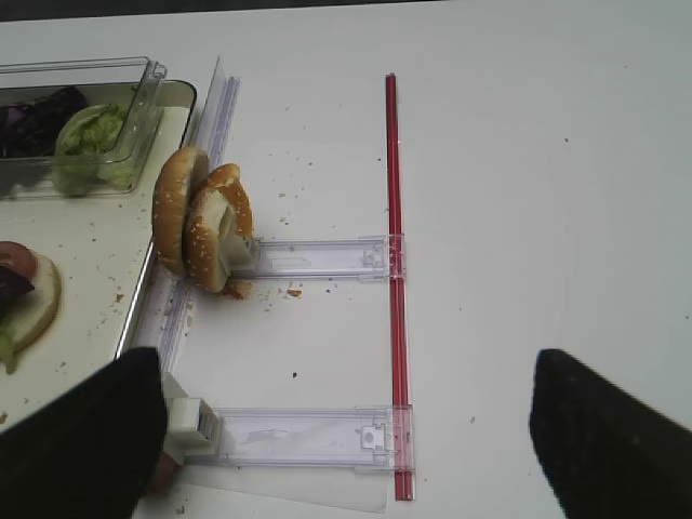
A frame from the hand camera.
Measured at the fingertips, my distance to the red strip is 25 cm.
